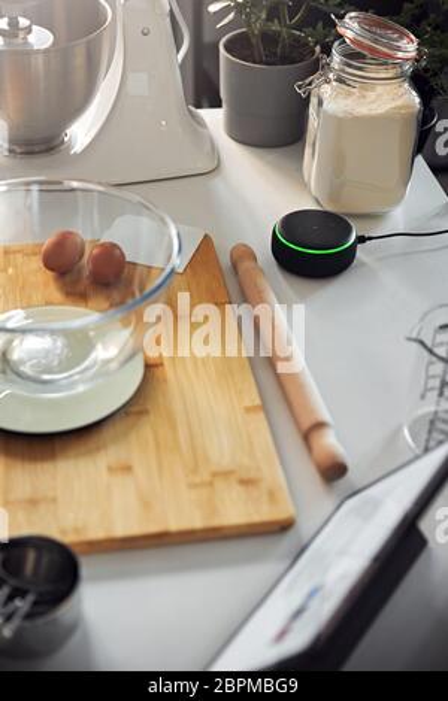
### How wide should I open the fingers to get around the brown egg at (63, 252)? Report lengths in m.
Approx. 0.04 m.

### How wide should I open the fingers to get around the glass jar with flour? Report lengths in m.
Approx. 0.13 m.

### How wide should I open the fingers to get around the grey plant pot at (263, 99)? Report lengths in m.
Approx. 0.15 m.

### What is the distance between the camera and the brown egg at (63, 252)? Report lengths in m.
Approx. 1.83 m.

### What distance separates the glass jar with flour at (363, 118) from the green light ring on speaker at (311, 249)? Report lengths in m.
Approx. 0.17 m.

